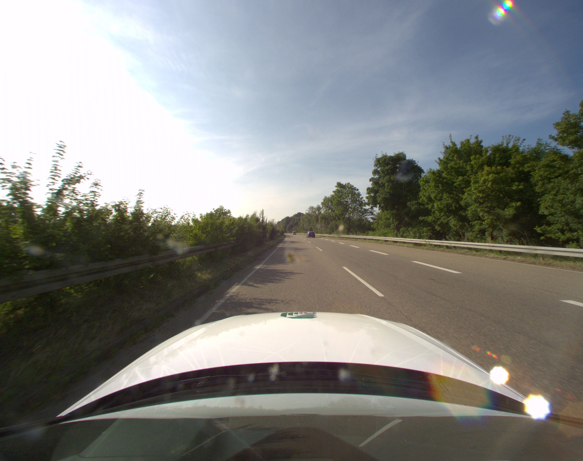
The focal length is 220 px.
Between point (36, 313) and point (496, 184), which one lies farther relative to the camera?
point (496, 184)

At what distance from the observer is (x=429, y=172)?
18.4m

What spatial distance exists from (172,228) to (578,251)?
1386 centimetres

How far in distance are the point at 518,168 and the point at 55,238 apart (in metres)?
22.1

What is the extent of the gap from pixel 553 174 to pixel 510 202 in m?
3.35

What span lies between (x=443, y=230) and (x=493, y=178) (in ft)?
22.1

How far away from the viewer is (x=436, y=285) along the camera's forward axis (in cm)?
596

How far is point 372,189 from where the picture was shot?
26722 mm

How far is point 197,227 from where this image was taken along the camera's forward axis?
8.24 metres

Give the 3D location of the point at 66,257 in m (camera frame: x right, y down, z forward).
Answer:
(-3.14, 0.38, 2.98)

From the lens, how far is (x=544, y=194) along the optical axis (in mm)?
12485

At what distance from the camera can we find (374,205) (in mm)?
27481

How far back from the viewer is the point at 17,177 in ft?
10.00

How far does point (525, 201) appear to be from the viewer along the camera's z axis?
43.4 feet

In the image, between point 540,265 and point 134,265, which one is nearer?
point 134,265

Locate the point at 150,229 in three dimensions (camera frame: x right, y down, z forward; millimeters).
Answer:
(-3108, -3, 4665)

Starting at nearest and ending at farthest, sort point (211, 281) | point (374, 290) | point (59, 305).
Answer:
point (59, 305)
point (374, 290)
point (211, 281)

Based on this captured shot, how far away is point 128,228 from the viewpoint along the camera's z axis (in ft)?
13.9

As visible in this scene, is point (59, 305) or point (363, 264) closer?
point (59, 305)

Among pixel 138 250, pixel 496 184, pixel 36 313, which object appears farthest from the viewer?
pixel 496 184

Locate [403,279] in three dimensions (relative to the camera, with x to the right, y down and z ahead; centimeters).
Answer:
(340, 155, 688)

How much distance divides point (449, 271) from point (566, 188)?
7.31 meters

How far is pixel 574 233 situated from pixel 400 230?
16.4m
